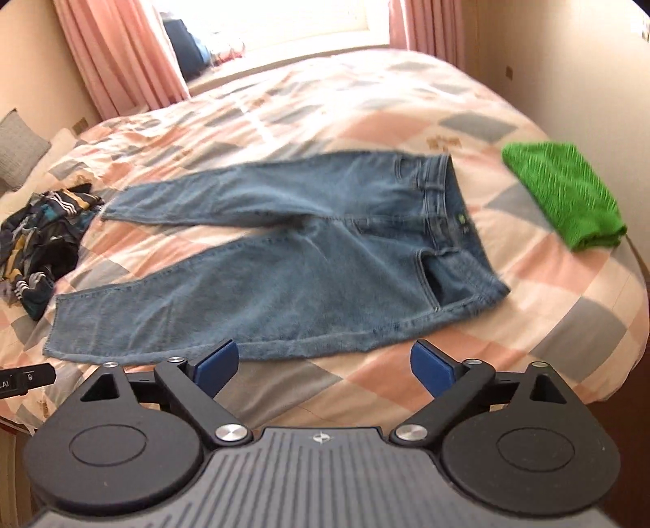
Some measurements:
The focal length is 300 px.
Prompt: How long would a straight line from the folded green cloth seen at (564, 195) to pixel (484, 115) be?
A. 27.2 inches B. 7.1 inches C. 13.9 inches
Response: C

Prompt: How long would a straight line from pixel (188, 356) to pixel (472, 260) be?
A. 17.3 inches B. 37.1 inches C. 79.8 inches D. 8.0 inches
Response: A

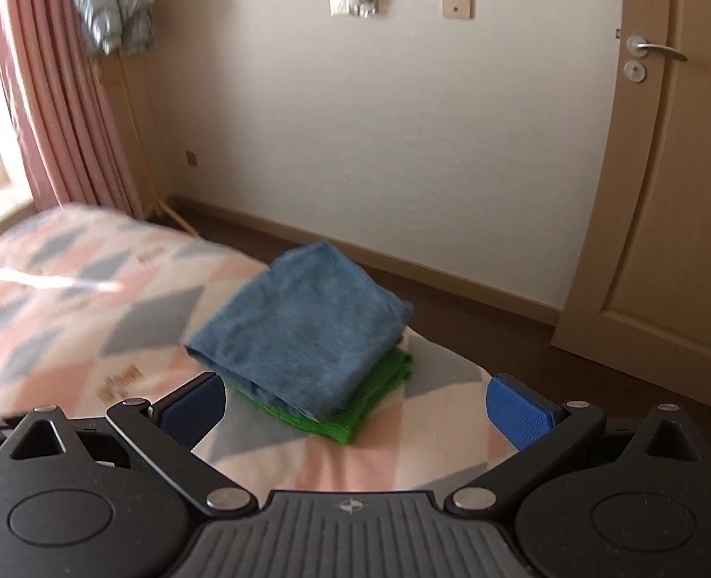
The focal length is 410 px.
Prompt: How long would a straight line from the cream wall seen at (384, 130) to pixel (394, 146) be?
A. 2.6 inches B. 1.3 inches
Response: A

Prompt: How long would a straight line from pixel (102, 329) to the closed light wooden door seen at (690, 185) be?
A. 107.6 inches B. 25.8 inches C. 52.7 inches D. 12.7 inches
Response: C

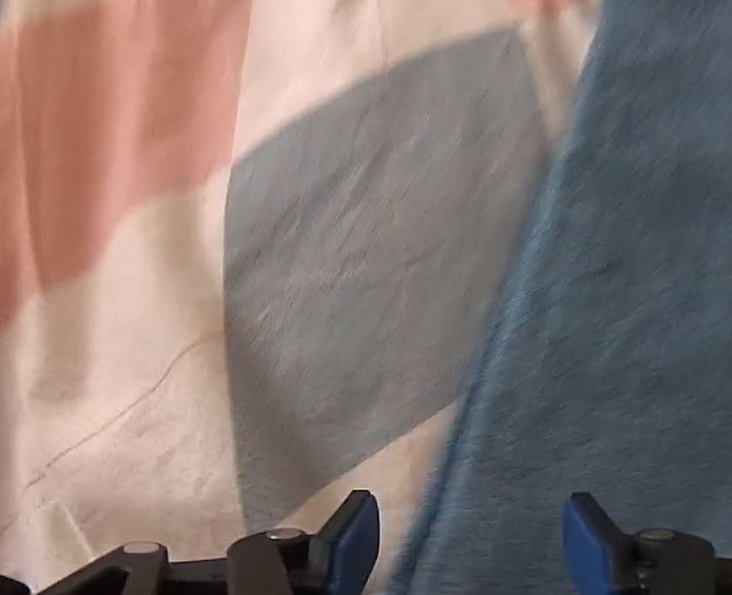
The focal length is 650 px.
Prompt: How long would a straight line from the checked quilt seen at (94, 96) to pixel (421, 371) be?
A. 6.8 inches B. 13.8 inches C. 27.7 inches
Response: A

Prompt: How long would a straight line from pixel (204, 29) to pixel (666, 389) be?
A. 9.5 inches B. 5.2 inches
Response: A

